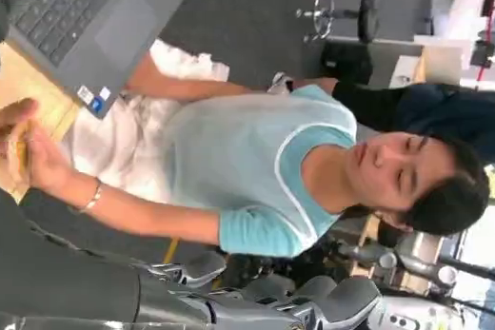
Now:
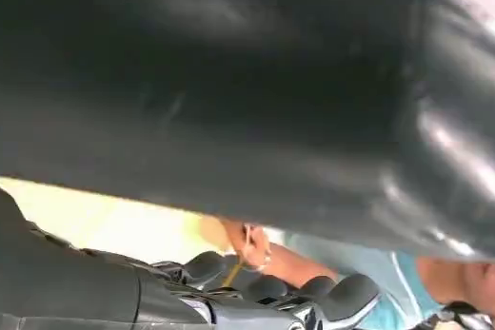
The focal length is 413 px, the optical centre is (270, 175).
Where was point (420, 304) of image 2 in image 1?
[311, 217]
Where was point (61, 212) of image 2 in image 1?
out of view
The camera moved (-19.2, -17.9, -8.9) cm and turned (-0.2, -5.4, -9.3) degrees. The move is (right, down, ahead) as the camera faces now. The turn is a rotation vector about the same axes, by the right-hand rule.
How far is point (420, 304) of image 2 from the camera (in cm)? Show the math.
Match in image 1: (311, 217)
Lens distortion: small
Without the rotation = (311, 217) rotated by (0.2, 5.4, 9.3) degrees = (343, 225)
Disparity in y = 225 - 304 = -79 px
Pixels from centre = 225 - 175 = 50 px
Depth = (focal length · move down - pixels from centre · move ahead) / disparity = (413 · (-17.9) - 50 · (-8.9)) / (-79) = (-7392.7 - (-445)) / (-79) = -6947.7 / (-79) = 87.9 cm
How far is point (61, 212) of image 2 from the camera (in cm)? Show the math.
Match in image 1: out of view, so can't triangulate
Depth ≈ 40.9 cm
